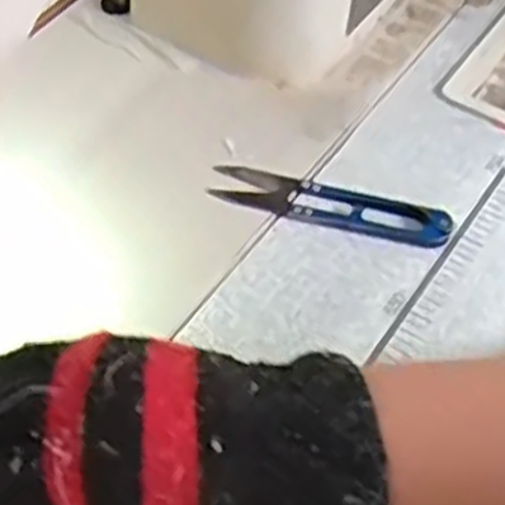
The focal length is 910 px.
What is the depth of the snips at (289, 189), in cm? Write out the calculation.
Edges: (217, 171), (452, 224)
Real size: about 10.9 cm
Apparent size = sqrt((452 - 217)^2 + (224 - 171)^2) = 241 px
Distance = focal length * real size / apparent size = 910 * 10.9 / 241 = 41.2 cm
